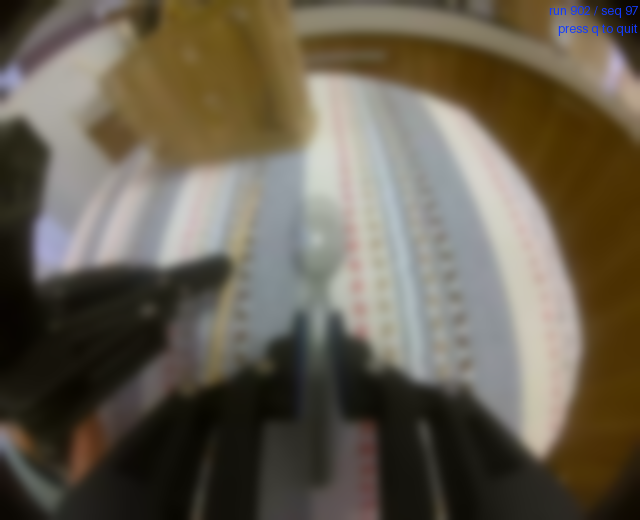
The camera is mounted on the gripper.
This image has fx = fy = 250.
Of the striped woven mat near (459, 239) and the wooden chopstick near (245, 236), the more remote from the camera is the wooden chopstick.
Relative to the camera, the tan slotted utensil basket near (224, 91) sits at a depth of 14.5 cm.
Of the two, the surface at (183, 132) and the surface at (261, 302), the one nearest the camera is the surface at (261, 302).
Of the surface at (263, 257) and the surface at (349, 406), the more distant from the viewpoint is the surface at (263, 257).
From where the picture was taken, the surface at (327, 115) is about 21.8 cm away.
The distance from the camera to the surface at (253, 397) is 6.5 cm.
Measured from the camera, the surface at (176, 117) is 16.3 cm away.
